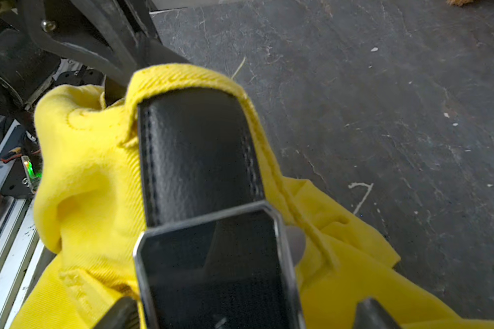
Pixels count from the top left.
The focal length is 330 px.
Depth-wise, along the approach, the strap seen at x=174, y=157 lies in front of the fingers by 2 centimetres.
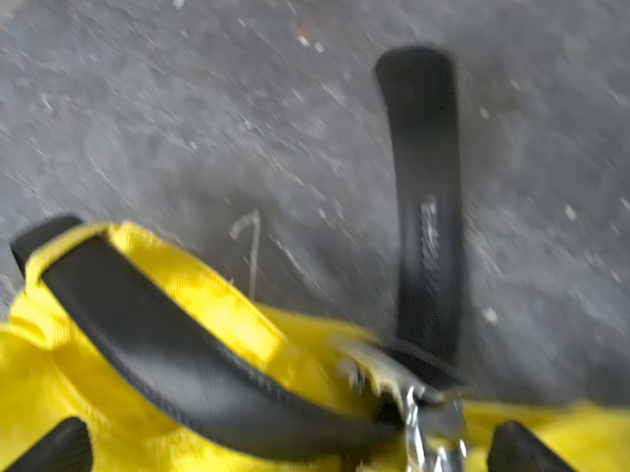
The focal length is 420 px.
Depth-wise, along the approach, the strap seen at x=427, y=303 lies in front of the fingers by 12 centimetres.
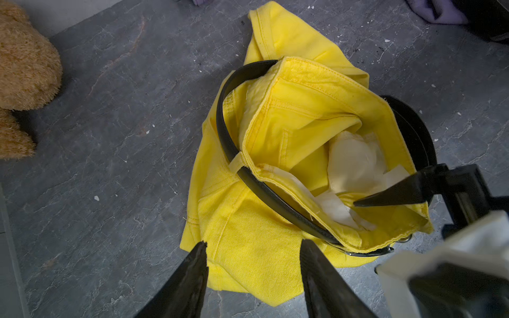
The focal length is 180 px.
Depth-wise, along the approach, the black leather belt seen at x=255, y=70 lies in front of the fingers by 20 centimetres.
